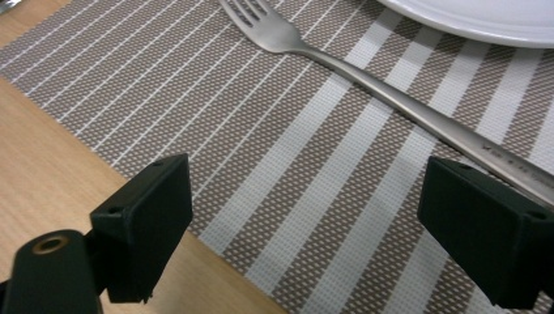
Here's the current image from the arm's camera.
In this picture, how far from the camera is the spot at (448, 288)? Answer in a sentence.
The distance between the lens and the spot at (448, 288) is 9.8 centimeters.
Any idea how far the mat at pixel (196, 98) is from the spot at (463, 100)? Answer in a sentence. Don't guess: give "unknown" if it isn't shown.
The distance from the mat at pixel (196, 98) to the spot at (463, 100) is 12.4 centimeters.
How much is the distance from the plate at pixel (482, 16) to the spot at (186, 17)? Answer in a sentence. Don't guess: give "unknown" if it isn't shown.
The plate at pixel (482, 16) and the spot at (186, 17) sit about 15.7 centimeters from each other.
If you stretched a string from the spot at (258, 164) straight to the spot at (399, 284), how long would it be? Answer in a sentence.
A straight line from the spot at (258, 164) to the spot at (399, 284) would be 6.9 centimeters long.
